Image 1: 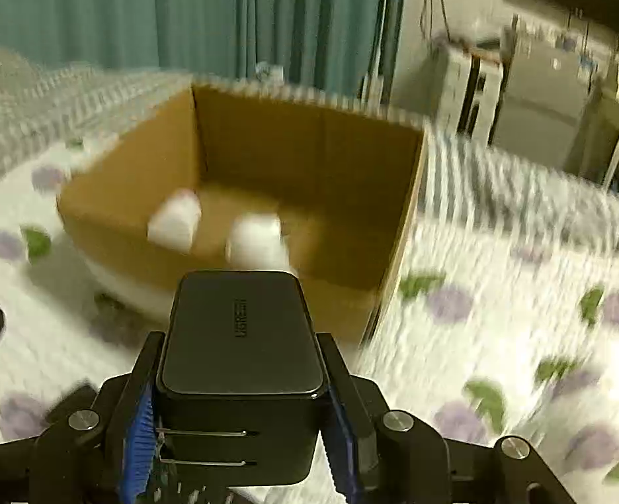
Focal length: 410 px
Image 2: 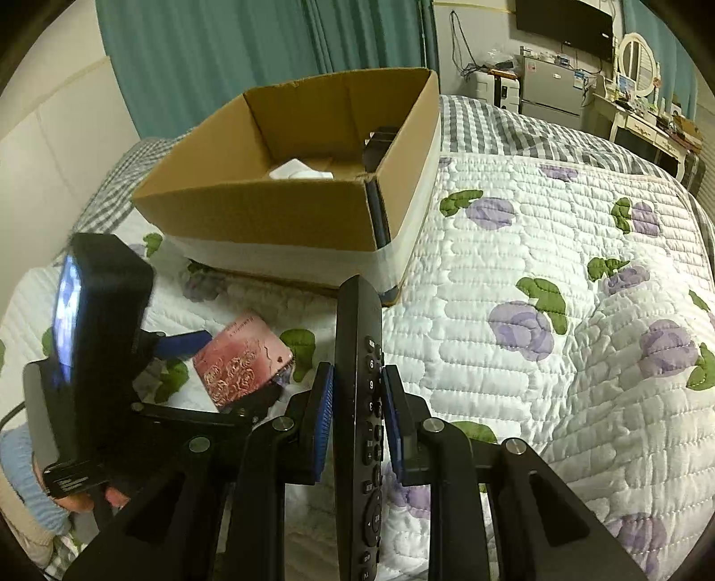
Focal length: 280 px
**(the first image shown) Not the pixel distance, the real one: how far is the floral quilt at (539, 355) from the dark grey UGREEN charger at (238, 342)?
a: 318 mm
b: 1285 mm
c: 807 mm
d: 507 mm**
a

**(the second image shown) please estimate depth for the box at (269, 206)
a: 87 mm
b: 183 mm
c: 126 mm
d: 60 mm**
c

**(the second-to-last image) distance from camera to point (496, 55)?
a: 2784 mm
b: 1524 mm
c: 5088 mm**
b

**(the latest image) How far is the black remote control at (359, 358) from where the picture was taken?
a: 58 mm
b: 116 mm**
b

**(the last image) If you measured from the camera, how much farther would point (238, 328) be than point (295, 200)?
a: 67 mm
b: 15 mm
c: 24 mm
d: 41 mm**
a

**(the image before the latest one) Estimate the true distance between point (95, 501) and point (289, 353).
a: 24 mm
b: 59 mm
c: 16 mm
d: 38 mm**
b

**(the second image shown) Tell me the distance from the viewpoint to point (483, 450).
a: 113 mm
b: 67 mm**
b

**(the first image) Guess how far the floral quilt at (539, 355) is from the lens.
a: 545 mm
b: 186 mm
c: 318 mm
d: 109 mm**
c

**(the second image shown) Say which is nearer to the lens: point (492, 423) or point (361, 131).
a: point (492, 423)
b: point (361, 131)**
a

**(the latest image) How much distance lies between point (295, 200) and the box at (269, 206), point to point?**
18 mm

